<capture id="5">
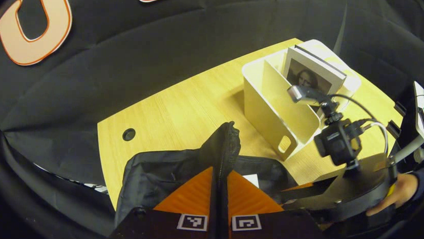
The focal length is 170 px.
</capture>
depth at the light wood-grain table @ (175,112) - 56.3 centimetres.
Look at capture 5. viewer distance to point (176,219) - 6.9 centimetres.
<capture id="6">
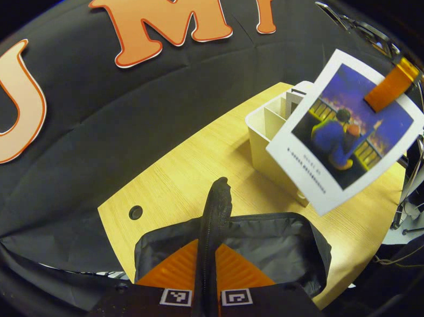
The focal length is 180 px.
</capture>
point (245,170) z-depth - 53.0 centimetres.
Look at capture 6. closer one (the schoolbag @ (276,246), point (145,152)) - The schoolbag @ (276,246).
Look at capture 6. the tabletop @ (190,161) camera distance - 59.8 centimetres.
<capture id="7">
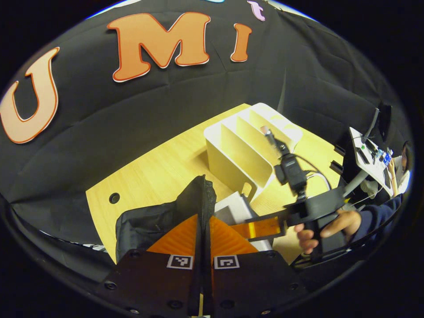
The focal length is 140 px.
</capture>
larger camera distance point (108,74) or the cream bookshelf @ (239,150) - The cream bookshelf @ (239,150).
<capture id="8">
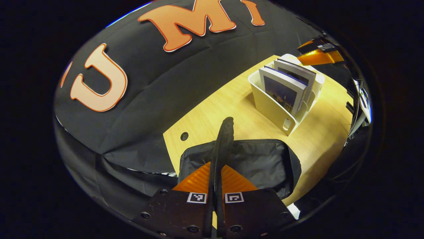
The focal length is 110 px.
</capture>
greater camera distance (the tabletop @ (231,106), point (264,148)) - The tabletop @ (231,106).
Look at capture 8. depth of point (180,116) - 63.4 centimetres.
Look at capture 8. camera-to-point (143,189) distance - 46.1 centimetres.
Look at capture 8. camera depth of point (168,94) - 47.0 centimetres.
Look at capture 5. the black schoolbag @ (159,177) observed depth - 36.8 centimetres.
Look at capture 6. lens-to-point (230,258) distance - 9.9 centimetres.
